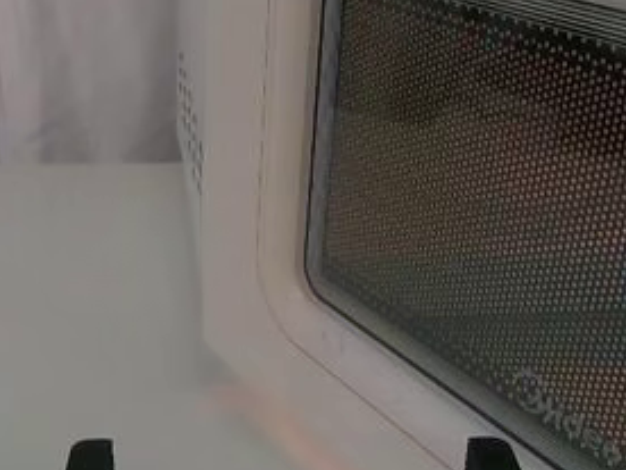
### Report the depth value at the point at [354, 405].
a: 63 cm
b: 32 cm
b

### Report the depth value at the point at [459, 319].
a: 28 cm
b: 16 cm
a

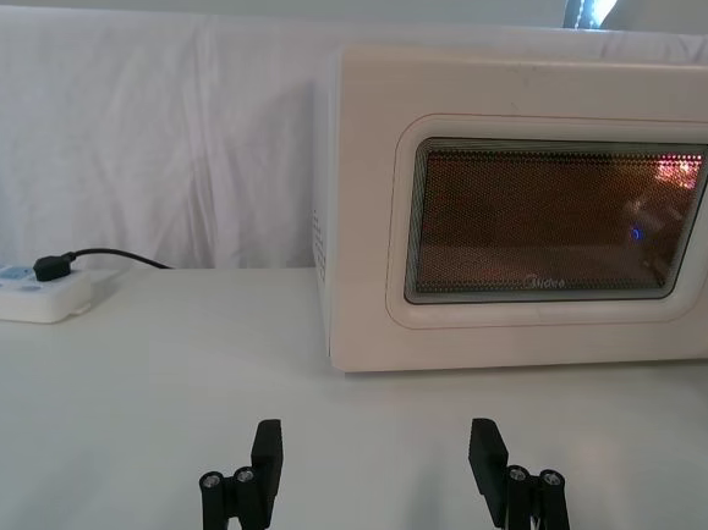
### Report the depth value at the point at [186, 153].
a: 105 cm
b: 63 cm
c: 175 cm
b

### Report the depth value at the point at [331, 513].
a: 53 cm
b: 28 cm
b

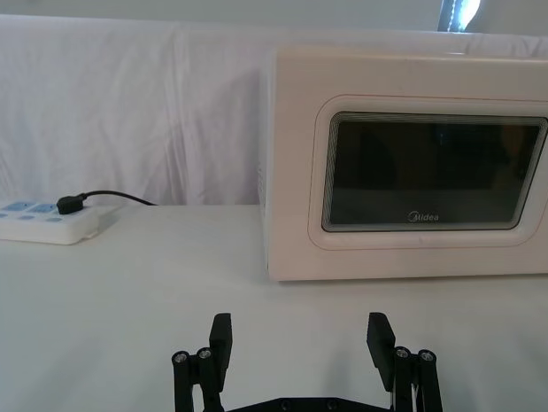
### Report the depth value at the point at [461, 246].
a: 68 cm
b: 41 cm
b

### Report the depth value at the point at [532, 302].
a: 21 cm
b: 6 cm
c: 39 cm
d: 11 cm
c

